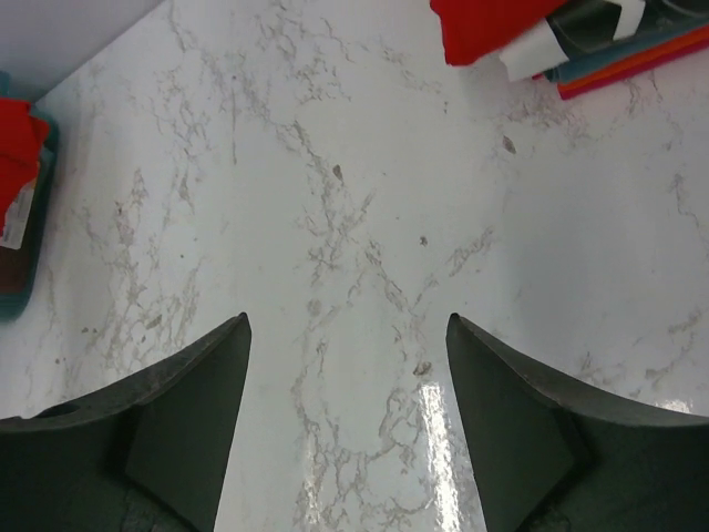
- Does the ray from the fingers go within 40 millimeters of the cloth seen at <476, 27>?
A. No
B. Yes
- A
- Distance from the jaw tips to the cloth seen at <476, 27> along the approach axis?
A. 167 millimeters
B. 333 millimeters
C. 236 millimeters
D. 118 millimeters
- D
